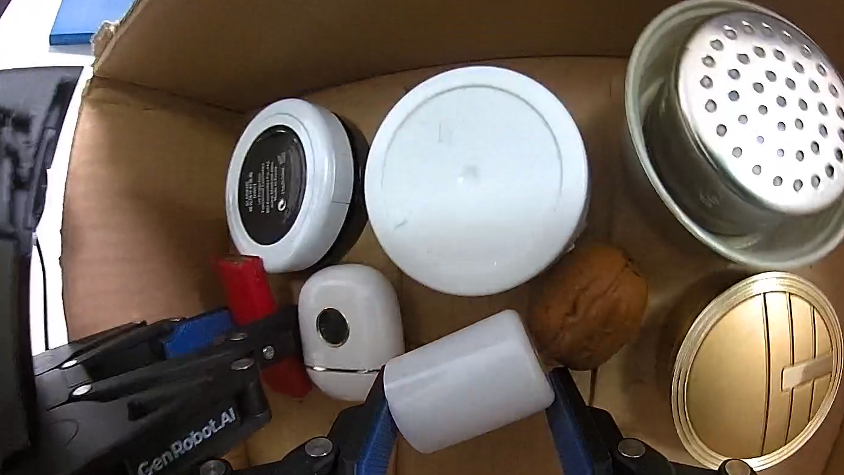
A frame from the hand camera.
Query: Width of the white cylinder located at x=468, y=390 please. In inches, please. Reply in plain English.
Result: A gripper closing on the white cylinder located at x=468, y=390 needs an opening of about 1.1 in.
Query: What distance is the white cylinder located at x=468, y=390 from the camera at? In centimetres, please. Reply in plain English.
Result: From where the picture was taken, the white cylinder located at x=468, y=390 is about 9.1 cm away.
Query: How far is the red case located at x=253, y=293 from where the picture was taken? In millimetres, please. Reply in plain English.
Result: The red case located at x=253, y=293 has a depth from the camera of 124 mm.
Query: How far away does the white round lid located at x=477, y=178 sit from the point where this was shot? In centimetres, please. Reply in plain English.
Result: In this image, the depth of the white round lid located at x=477, y=178 is roughly 8.2 cm.
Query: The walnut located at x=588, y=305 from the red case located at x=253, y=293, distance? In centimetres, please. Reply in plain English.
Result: The 3D distance between the walnut located at x=588, y=305 and the red case located at x=253, y=293 comes to 11.7 cm.
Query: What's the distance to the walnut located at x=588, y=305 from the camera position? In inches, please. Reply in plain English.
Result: In camera coordinates, the walnut located at x=588, y=305 has a depth of 3.6 in.
